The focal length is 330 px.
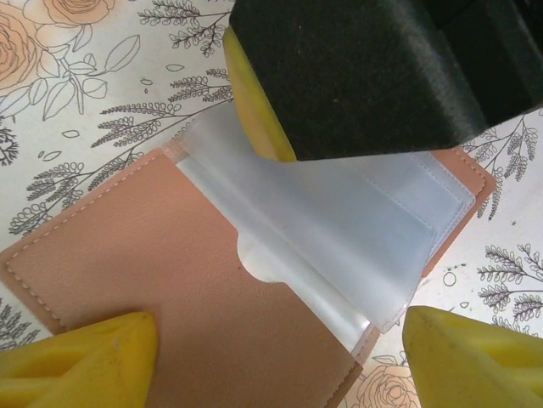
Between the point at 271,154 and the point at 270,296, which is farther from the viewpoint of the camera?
the point at 270,296

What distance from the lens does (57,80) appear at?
124 mm

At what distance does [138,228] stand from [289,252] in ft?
0.17

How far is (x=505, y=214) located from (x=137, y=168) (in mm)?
160

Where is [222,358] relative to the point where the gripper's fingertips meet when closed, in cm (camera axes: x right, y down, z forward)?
(-1.8, 1.3, 0.8)

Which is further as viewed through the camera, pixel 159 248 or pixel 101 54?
pixel 101 54

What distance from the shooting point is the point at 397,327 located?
0.13 m

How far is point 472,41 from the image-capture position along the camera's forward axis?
0.06m

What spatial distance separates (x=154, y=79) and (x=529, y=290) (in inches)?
7.25

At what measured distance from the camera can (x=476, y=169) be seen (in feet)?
0.49

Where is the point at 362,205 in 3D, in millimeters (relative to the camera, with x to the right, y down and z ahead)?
(35, 0, 132)

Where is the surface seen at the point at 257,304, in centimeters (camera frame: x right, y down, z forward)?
(-0.6, 3.3, 10.9)

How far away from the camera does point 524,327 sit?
14.0cm

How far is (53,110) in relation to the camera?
0.12 metres

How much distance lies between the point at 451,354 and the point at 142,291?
8.4cm

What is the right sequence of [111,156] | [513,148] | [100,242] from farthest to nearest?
[513,148] > [111,156] > [100,242]

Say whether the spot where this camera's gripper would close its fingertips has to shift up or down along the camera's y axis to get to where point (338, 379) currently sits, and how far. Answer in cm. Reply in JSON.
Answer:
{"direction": "down", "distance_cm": 2.5}

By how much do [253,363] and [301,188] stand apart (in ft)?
0.21

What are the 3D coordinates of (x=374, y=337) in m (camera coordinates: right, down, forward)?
(0.038, 0.050, 0.123)

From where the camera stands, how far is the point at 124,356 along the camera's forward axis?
76 mm

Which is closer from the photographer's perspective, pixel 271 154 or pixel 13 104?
pixel 271 154

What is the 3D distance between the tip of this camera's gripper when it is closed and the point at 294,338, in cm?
1.9

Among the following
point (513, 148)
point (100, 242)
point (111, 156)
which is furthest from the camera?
point (513, 148)

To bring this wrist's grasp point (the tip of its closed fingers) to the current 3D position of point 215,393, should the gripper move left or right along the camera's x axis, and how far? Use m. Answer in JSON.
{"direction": "left", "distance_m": 0.020}

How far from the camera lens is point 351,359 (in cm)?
11.5

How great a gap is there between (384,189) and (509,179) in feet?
0.23

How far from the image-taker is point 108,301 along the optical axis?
0.318 feet
